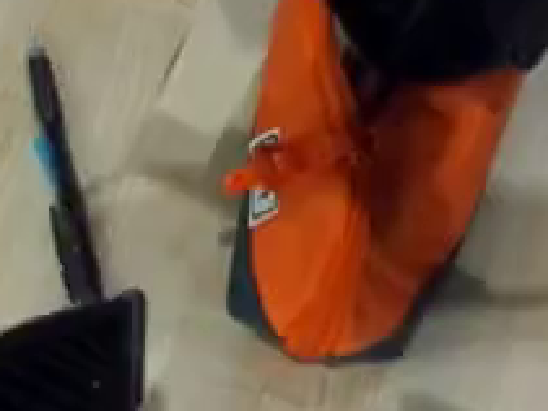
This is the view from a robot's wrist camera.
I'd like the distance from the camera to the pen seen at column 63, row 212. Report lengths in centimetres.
41.2 centimeters
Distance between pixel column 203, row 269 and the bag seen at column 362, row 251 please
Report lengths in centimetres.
9.5 centimeters
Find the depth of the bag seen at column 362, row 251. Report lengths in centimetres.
34.2 centimeters
